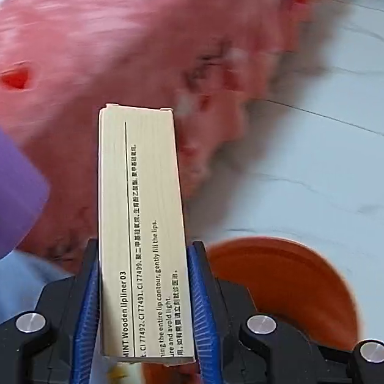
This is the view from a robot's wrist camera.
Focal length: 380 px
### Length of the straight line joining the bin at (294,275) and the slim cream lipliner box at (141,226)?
About 34.5 cm apart.

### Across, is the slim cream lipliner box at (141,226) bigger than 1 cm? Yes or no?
yes

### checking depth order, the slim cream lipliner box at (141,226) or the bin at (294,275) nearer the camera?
The slim cream lipliner box is nearer the lens.

